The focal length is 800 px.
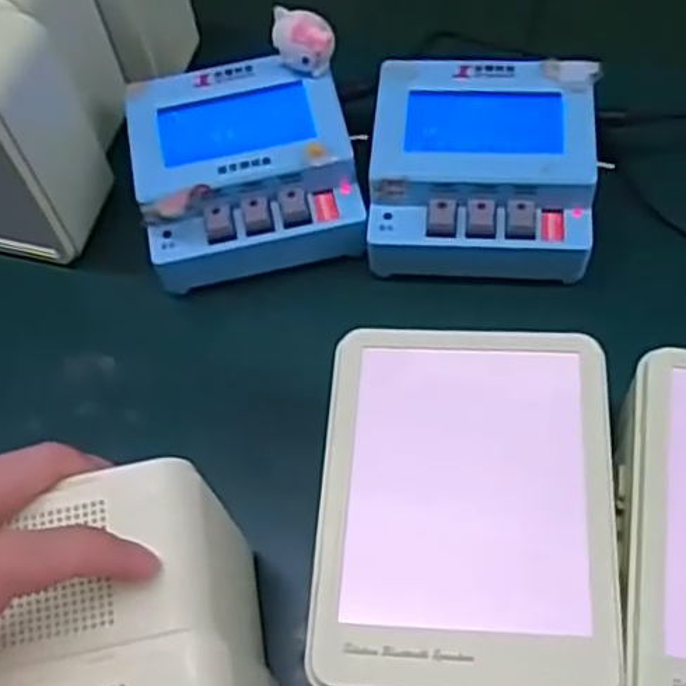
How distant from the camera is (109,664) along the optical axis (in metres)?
0.211

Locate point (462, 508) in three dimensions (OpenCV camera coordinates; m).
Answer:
(0.047, 0.065, 0.311)

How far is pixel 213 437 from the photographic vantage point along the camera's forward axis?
1.214ft

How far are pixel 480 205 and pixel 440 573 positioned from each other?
167 mm

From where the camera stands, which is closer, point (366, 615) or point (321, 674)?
point (321, 674)

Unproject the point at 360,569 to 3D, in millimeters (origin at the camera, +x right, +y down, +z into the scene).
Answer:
(7, 86, 300)

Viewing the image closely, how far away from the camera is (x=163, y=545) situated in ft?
0.751

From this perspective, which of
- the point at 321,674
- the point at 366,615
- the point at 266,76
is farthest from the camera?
the point at 266,76

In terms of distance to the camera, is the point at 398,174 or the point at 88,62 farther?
the point at 88,62

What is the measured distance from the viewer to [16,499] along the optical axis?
232 millimetres

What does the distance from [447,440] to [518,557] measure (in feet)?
0.176

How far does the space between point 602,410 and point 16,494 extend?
0.201 meters

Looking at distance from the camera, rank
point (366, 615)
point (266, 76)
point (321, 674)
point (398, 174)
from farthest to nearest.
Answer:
point (266, 76) → point (398, 174) → point (366, 615) → point (321, 674)

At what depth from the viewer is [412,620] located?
29.7cm

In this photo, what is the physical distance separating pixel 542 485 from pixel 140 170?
22.9cm

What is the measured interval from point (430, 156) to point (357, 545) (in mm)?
179

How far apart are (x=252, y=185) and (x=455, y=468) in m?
0.163

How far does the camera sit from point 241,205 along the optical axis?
385 millimetres

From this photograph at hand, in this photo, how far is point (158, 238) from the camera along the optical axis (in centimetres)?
38.6

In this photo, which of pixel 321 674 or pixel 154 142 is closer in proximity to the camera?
pixel 321 674

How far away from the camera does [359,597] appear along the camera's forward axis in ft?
0.974

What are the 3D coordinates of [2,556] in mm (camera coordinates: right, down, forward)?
(-86, 54, 202)

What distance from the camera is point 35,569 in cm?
20.6
